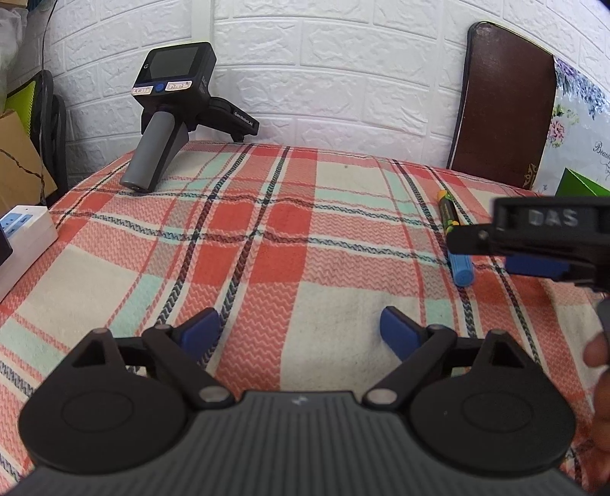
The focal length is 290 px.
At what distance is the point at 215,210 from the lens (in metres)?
0.214

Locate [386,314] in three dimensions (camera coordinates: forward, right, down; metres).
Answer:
(0.127, 0.042, 0.032)

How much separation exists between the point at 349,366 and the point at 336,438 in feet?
0.246

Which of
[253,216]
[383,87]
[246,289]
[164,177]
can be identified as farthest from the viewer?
[383,87]

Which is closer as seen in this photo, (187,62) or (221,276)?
(221,276)

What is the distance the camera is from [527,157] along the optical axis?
0.318m

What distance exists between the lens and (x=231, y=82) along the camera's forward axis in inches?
13.27

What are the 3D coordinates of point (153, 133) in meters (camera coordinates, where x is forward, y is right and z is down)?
(0.238, -0.141, -0.111)

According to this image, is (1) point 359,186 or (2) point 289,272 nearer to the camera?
(2) point 289,272

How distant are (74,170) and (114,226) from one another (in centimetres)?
40.4

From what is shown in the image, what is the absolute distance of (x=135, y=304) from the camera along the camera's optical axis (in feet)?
0.471

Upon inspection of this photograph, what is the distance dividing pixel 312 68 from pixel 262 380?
358mm

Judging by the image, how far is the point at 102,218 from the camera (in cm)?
19.8

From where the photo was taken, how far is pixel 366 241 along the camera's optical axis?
0.634 ft

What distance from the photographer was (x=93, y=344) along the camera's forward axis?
0.074 m

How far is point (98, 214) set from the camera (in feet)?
0.665

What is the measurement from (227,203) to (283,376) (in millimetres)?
150

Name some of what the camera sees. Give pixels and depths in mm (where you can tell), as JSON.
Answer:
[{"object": "brown board", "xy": [503, 107], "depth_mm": 289}, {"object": "white power strip", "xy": [23, 237]}, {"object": "marker", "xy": [447, 214], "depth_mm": 219}]
